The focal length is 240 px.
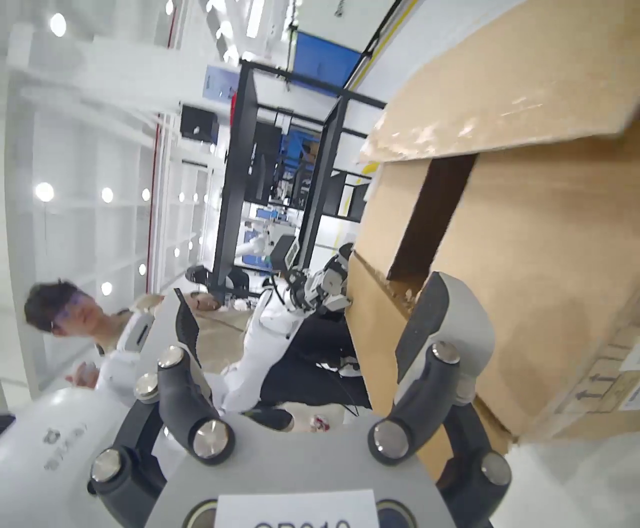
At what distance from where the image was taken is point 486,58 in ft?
0.510

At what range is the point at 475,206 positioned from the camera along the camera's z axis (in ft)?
0.536

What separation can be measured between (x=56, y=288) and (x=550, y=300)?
1157mm

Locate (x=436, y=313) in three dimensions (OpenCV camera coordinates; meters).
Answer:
(0.042, 0.018, 0.083)

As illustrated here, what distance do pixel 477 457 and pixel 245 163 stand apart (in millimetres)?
1057

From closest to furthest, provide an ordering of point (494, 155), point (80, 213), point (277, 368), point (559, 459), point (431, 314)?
1. point (431, 314)
2. point (494, 155)
3. point (559, 459)
4. point (277, 368)
5. point (80, 213)

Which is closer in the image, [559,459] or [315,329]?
[559,459]

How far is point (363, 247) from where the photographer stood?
373mm

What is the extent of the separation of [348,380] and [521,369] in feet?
2.978

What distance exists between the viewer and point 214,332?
0.809 meters

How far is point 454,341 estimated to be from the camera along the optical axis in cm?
7.5

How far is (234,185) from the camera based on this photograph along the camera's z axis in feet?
2.807

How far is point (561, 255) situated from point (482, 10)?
6.563 feet

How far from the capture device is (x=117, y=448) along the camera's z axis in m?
0.065

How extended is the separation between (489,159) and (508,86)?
0.146 ft

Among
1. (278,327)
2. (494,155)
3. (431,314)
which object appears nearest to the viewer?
(431,314)

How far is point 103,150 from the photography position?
12.509 feet

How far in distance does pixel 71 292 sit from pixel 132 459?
105.6 centimetres

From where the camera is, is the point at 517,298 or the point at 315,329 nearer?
the point at 517,298

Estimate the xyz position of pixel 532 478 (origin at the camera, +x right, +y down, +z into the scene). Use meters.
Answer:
(0.218, 0.215, 0.216)

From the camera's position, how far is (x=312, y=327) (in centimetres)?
98.9

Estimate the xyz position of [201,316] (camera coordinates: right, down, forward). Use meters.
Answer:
(-0.401, 0.197, 0.866)

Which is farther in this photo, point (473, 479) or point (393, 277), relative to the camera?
point (393, 277)
